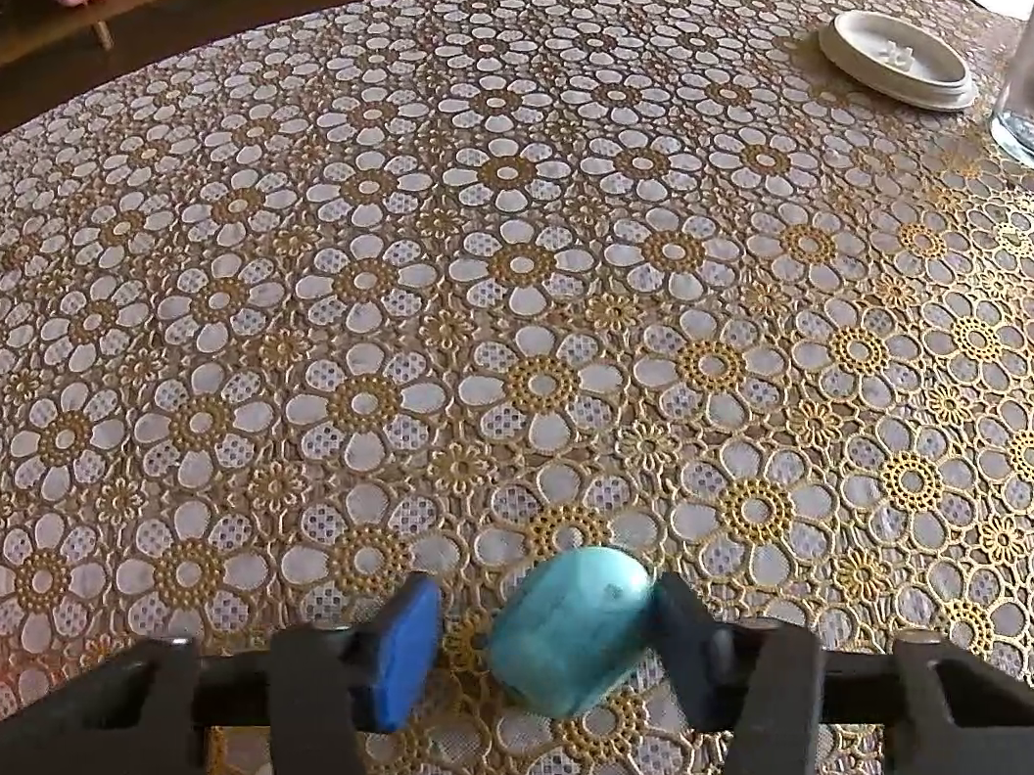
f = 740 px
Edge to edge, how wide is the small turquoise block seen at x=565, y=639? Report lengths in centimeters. 3.9 centimeters
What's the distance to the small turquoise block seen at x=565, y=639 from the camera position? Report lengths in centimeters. 14.4 centimeters
